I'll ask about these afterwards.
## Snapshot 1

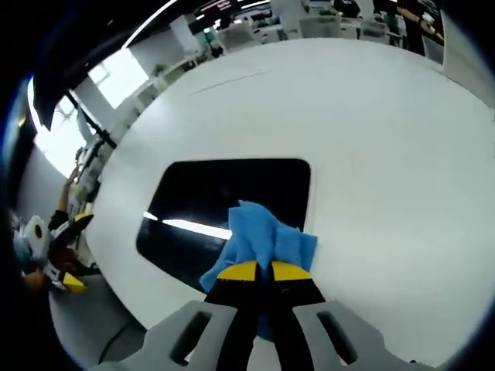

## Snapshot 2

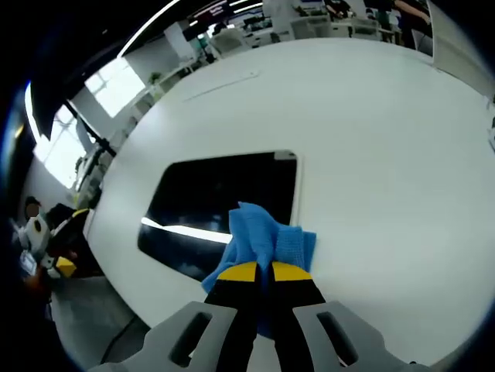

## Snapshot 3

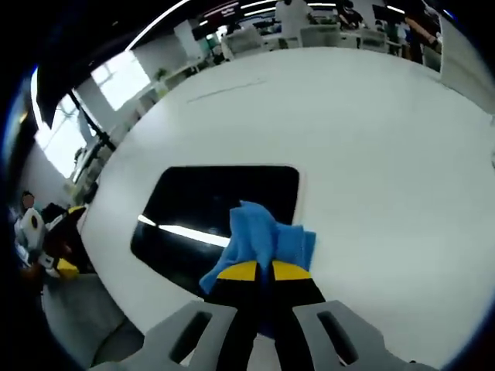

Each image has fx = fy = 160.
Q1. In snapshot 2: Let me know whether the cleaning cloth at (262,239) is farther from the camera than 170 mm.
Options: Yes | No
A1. No

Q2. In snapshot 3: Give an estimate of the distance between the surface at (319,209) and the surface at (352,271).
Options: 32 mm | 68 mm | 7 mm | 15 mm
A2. 68 mm

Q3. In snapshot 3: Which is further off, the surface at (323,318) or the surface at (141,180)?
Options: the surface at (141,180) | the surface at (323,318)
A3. the surface at (141,180)

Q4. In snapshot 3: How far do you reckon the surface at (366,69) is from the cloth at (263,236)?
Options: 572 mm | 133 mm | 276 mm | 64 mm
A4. 572 mm

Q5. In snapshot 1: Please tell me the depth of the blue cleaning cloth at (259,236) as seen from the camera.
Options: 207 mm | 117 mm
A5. 117 mm

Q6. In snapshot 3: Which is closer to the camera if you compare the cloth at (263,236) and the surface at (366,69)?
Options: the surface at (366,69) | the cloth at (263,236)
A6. the cloth at (263,236)

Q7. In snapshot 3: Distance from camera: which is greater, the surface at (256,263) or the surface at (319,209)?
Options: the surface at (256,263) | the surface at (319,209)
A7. the surface at (319,209)

